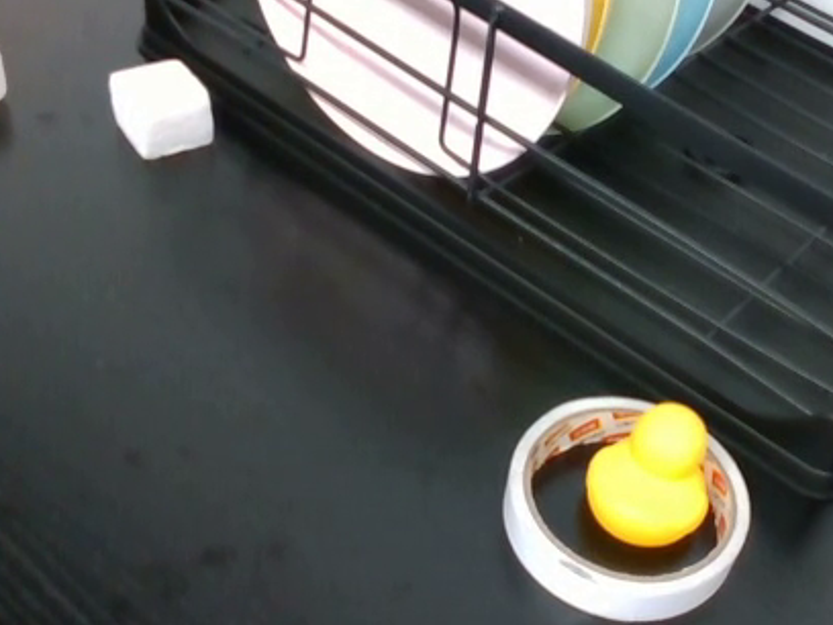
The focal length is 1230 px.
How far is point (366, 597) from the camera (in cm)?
43.1
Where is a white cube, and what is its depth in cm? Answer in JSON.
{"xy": [160, 99], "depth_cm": 56.9}
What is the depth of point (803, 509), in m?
0.496
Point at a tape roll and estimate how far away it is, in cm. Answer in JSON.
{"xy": [613, 595], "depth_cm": 43.5}
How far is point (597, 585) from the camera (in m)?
0.433
